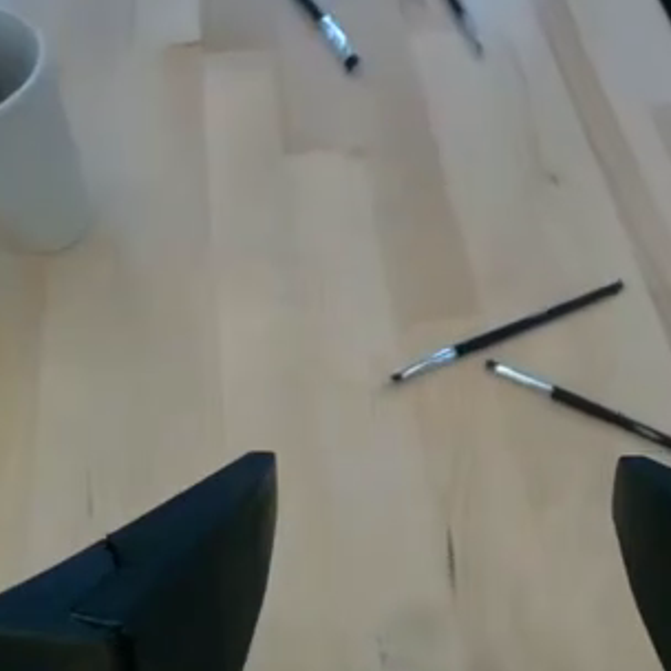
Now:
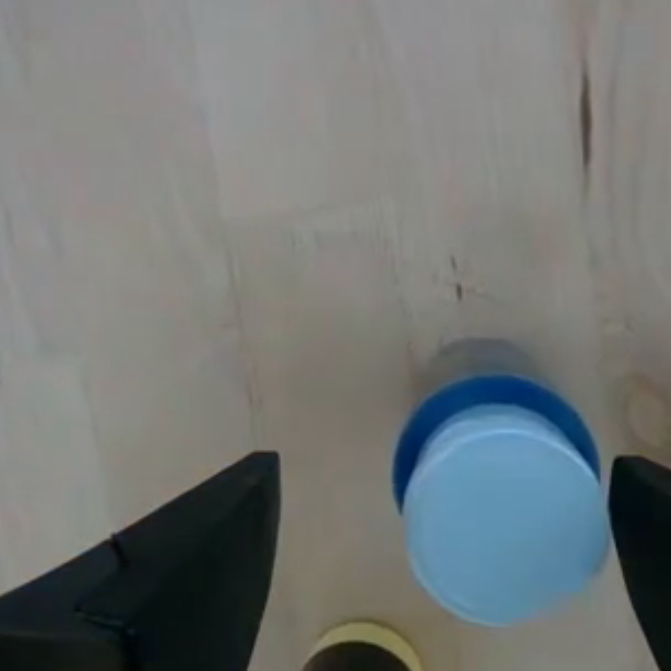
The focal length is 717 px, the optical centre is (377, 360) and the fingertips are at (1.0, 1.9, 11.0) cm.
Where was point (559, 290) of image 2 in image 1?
[443, 655]
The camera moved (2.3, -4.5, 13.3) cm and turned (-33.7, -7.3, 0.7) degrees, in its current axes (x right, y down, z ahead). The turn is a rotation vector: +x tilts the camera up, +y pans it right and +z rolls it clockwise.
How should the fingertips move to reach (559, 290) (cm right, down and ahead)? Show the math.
Match in image 1: (443, 655)
Lens distortion: small
Corrected for the turn = (443, 655) rotated by (33.7, 7.3, -0.7) degrees = (534, 216)
Shift in y = 216 - 290 = -74 px
Pixels from centre = 216 - 360 = -144 px
Depth = (focal length * move down - pixels from centre * move ahead) / shift = (717 * (-4.5) - (-144) * 13.3) / (-74) = (-3226.5 - (-1915.2)) / (-74) = -1311.3 / (-74) = 17.7 cm
Right of the camera = (x - centre x) * depth / focal length = (559 - 377) * 17.7 / 717 = 4.5 cm
Down from the camera = (y - centre y) * depth / focal length = (290 - 360) * 17.7 / 717 = -1.7 cm
Offset = (right, down, depth) - fingertips = (4.5, -1.7, 17.7) - (1.0, 1.9, 11.0) = (3.5, -3.6, 6.7) cm
Between the fingers? no
